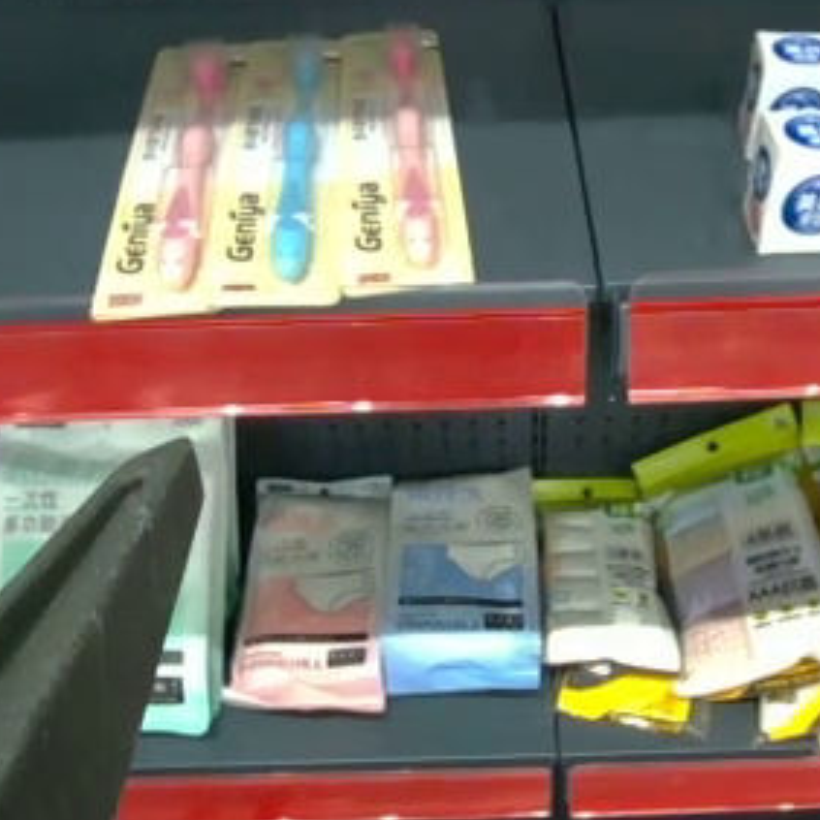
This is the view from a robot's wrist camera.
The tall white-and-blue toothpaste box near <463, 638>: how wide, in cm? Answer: roughly 10.9 centimeters
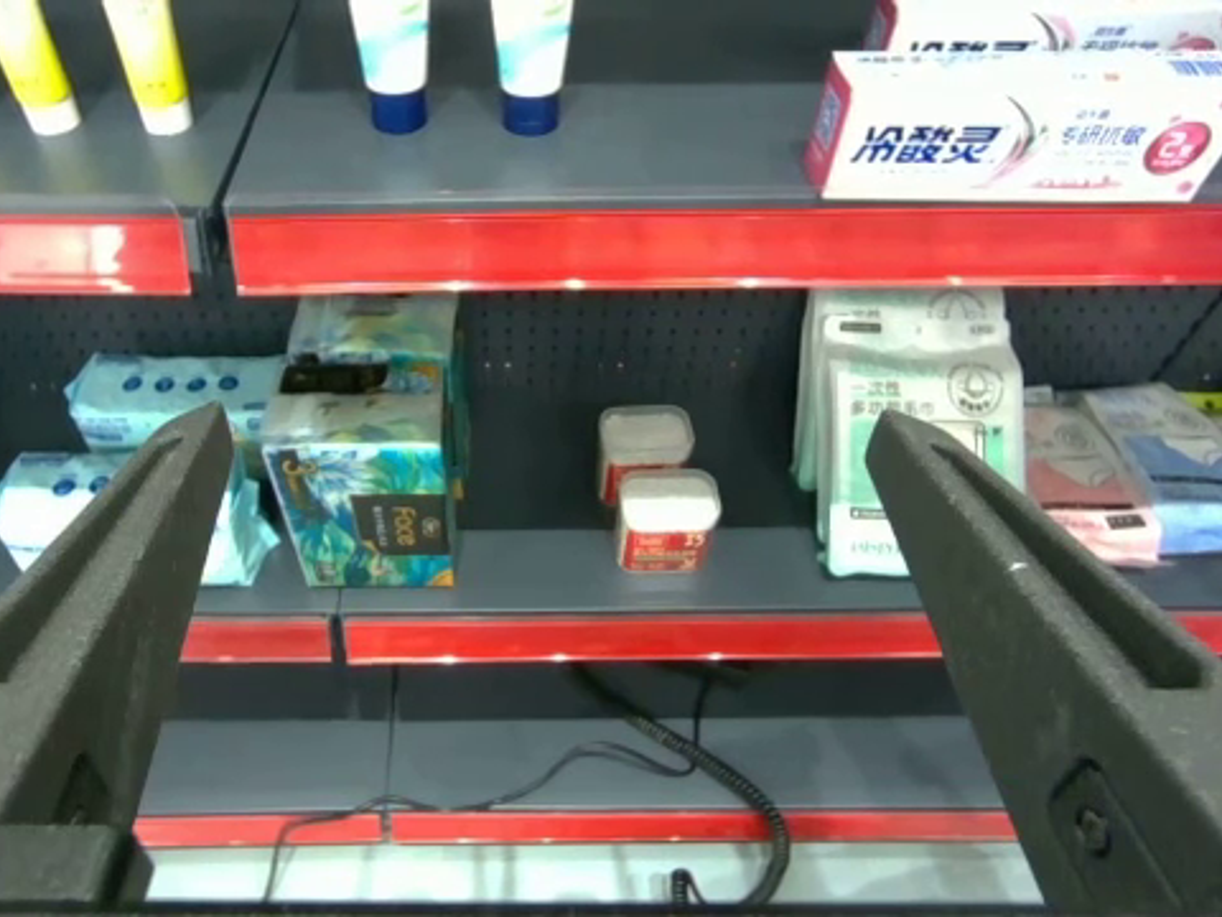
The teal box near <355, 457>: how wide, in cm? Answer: roughly 12.7 centimeters
